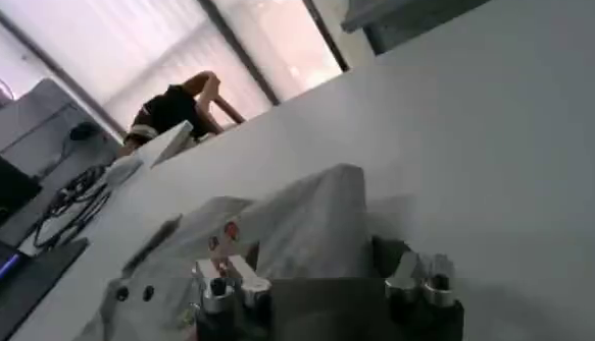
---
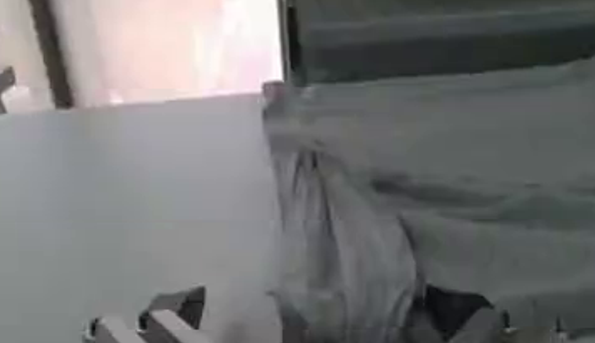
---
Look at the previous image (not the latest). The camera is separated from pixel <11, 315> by 540 mm.
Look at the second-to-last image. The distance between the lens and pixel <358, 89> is 427 mm.
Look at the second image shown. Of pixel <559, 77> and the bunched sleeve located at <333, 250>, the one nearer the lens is the bunched sleeve located at <333, 250>.
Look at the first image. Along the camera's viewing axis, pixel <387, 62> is 432 mm out.
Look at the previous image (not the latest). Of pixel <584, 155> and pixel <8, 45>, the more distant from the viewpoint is pixel <8, 45>.
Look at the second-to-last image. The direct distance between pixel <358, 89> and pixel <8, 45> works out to 2750 mm.
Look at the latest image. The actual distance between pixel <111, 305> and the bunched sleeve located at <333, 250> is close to 105 mm.
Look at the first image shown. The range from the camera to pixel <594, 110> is 202 mm.
